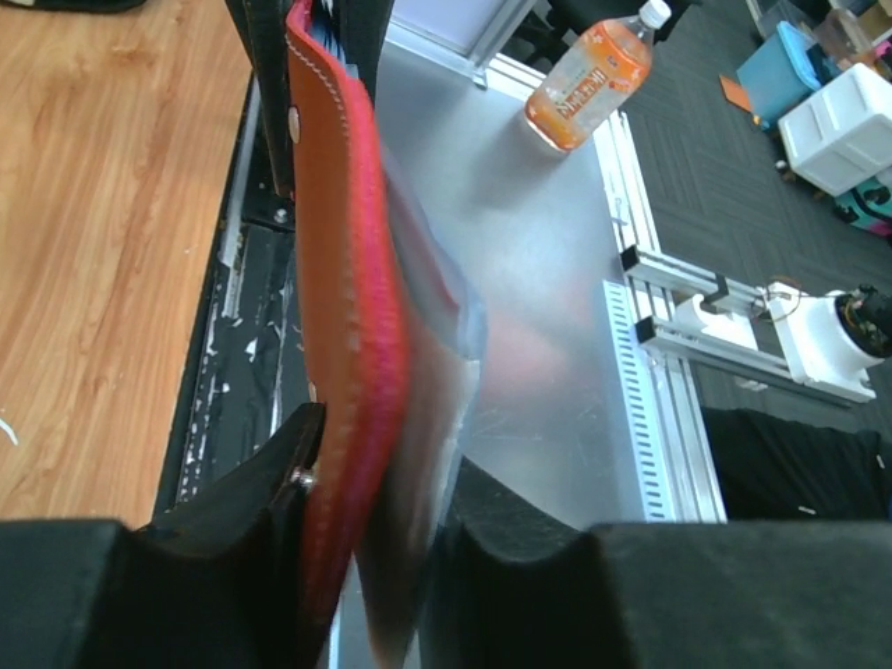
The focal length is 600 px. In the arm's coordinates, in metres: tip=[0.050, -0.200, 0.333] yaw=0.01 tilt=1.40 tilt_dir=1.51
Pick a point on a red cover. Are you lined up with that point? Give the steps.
Red cover: pixel (350, 300)
Where the gripper would land, going straight down: (177, 577)
Error right in the picture ≈ -0.026 m, after correcting for the viewing angle (in raw pixels, the point is right of the landing spot)
Error up in the picture ≈ -0.005 m, after correcting for the viewing angle (in raw pixels, the point is above the landing spot)
Picture right, in the arm's axes = (cos(yaw), sin(yaw)) = (cos(0.01), sin(0.01)) = (1.000, 0.010)
Picture up, in the arm's axes = (-sin(yaw), cos(yaw)) = (-0.010, 1.000)
Move = error right * picture right + error up * picture up = -0.026 * (1.000, 0.010) + (-0.005) * (-0.010, 1.000) = (-0.026, -0.005) m
New position = tip + move = (0.050, -0.200) + (-0.026, -0.005) = (0.024, -0.205) m
Length of the move = sqrt((-0.026)^2 + (-0.005)^2) = 0.026 m
Lined up (within 0.02 m)? 0.026 >= 0.02, so no
